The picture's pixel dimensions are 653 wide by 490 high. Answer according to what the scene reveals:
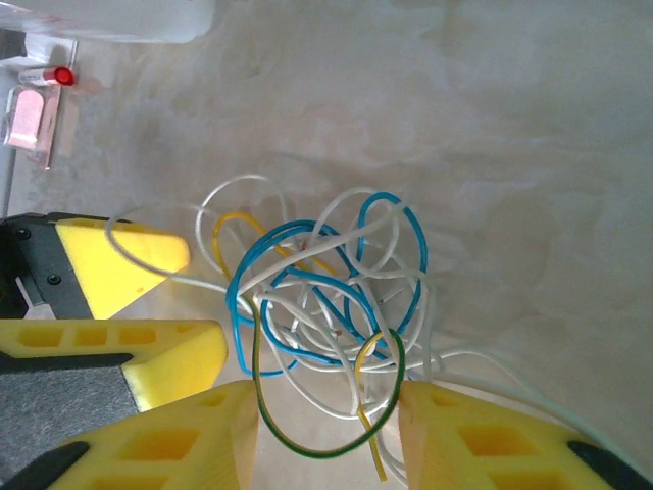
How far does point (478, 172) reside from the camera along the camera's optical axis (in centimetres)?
12.0

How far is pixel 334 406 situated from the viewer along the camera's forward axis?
0.149m

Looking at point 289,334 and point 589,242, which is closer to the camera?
point 589,242

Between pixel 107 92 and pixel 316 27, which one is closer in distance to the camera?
pixel 316 27

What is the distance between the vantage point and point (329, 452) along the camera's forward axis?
0.135 metres

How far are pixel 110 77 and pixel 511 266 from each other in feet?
1.106

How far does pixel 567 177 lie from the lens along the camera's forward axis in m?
0.104

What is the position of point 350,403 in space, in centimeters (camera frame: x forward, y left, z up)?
(14.4, -0.9, -5.5)

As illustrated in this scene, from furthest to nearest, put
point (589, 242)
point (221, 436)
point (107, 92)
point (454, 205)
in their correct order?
point (107, 92), point (454, 205), point (589, 242), point (221, 436)

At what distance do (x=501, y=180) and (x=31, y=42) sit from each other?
427 mm

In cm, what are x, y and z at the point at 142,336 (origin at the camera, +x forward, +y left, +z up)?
(11.7, 5.4, -2.6)

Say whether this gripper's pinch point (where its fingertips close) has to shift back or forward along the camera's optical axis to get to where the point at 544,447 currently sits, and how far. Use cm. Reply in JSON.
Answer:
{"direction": "back", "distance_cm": 3.1}

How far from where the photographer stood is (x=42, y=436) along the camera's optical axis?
95 millimetres

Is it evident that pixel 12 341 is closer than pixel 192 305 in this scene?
Yes

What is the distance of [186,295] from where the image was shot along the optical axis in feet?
0.725

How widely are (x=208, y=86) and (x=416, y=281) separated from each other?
166 millimetres

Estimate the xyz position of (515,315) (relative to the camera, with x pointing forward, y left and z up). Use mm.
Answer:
(110, -52, -18)

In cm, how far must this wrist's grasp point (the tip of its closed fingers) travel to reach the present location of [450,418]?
3.1

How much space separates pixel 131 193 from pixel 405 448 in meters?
0.256

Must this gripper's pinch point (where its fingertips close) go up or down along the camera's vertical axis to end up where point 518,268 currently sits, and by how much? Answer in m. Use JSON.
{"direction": "up", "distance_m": 0.030}

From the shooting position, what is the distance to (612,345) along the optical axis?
9.5 centimetres

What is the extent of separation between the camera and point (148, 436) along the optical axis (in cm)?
6.9

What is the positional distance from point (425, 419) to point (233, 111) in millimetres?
178

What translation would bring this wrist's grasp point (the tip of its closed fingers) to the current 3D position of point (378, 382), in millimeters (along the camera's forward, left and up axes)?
(44, -17, -10)

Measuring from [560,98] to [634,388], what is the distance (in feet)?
0.245

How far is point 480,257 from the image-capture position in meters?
0.118

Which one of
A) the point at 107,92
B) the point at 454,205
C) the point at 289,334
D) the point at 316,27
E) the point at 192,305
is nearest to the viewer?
the point at 454,205
